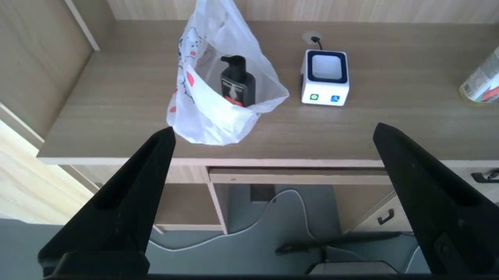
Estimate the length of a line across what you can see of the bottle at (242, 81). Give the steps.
Actual size ≈ 6.5 cm
Endpoints: (221, 81), (255, 81)
Apparent size = 255 - 221 = 34 px
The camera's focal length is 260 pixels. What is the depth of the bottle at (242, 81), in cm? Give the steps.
Distance = focal length × actual size / apparent size = 260 × 6.5 / 34 = 49.7 cm
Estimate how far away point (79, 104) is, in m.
0.590
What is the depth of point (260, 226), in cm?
114.8
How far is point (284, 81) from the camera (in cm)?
63.6
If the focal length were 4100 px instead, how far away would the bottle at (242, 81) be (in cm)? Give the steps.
Distance = focal length × actual size / apparent size = 4100 × 6.5 / 34 = 783.8 cm
